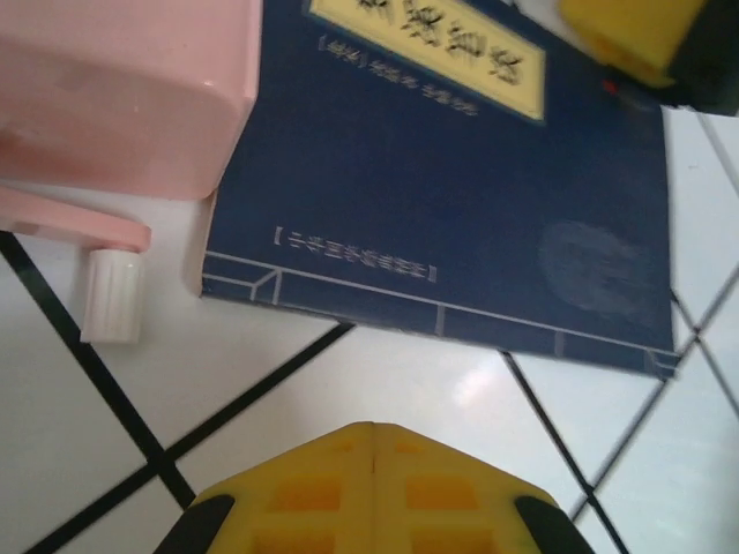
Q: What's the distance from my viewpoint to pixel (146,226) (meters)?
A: Approx. 0.103m.
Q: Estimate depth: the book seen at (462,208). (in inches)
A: Approx. 5.7in.
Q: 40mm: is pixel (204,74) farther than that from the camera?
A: Yes.
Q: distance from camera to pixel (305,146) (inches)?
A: Approx. 4.8in.
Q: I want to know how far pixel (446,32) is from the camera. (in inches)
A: Approx. 6.0in.
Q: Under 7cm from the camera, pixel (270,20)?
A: No.
